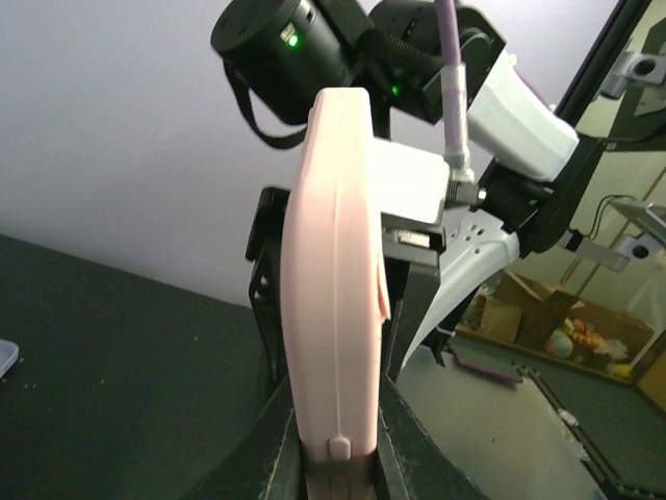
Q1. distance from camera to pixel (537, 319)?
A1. Roughly 110.1 inches.

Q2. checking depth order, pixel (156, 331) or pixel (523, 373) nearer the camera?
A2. Pixel (156, 331).

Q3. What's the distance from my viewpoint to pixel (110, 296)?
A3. Roughly 22.4 inches.

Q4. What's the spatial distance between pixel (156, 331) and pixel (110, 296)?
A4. Roughly 3.6 inches.

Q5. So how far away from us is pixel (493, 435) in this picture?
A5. Roughly 24.5 inches.

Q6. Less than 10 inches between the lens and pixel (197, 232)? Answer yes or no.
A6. No.

